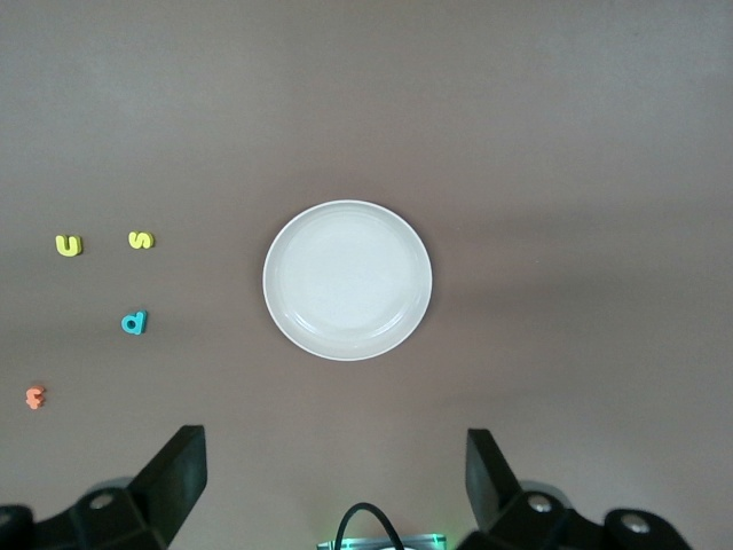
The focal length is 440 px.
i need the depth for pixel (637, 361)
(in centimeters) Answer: The camera is 58.9 centimeters from pixel (637, 361).
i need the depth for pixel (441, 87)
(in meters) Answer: The camera is 0.479 meters from pixel (441, 87).
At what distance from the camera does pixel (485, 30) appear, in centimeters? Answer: About 46.3 centimeters.
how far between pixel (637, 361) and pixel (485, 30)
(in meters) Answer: Looks like 0.460 meters.
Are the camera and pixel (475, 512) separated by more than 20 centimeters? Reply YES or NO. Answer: NO
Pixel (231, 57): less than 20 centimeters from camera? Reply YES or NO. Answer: NO
